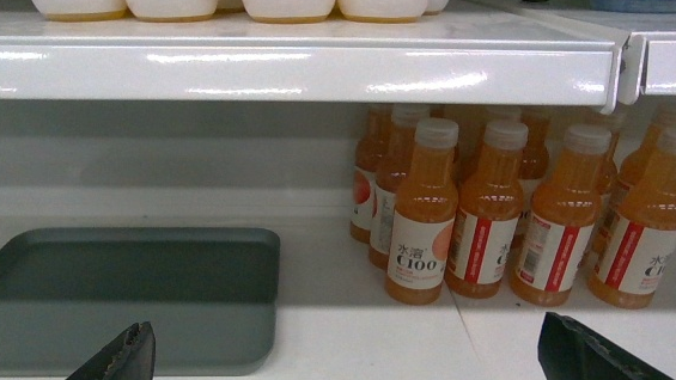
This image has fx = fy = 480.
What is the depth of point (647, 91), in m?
0.248
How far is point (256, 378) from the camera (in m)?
0.425
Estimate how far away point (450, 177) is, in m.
0.473
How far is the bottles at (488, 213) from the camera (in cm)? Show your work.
True span ≈ 19.6 cm
Opposite edges: (473, 298), (506, 117)
Apparent span = √((506 − 473)² + (298 − 117)²) = 184 px
Distance = focal length × true span / apparent span = 480 × 19.6 / 184 = 51.1 cm
